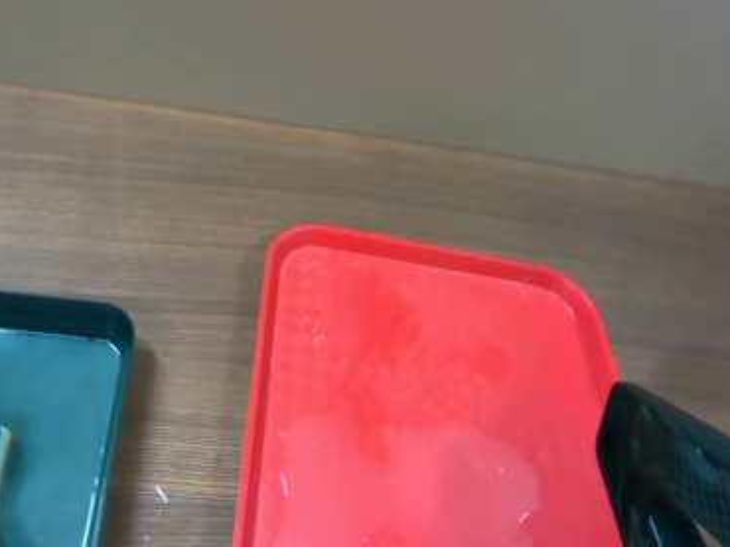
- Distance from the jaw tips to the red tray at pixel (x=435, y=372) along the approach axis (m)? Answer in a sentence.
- The gripper's remaining advance to be level with the red tray is 0.320 m.
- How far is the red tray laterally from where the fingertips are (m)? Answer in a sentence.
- With respect to the gripper tips, the lateral displacement of the red tray is 0.121 m to the right.
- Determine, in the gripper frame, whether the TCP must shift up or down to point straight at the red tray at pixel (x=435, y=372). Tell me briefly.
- You'd move down.
